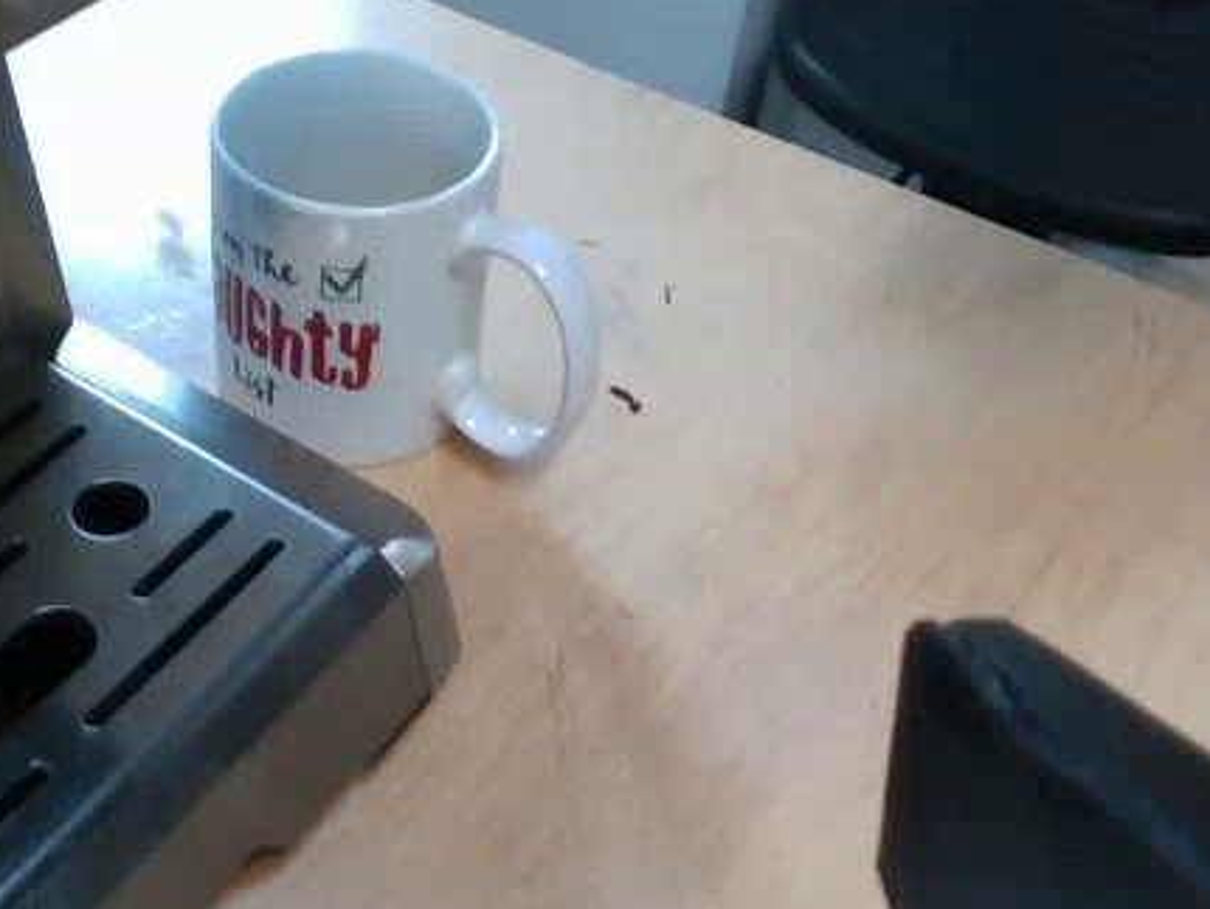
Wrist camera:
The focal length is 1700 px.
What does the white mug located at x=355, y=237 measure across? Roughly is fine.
~10 centimeters

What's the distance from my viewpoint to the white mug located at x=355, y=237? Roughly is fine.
~44 centimeters

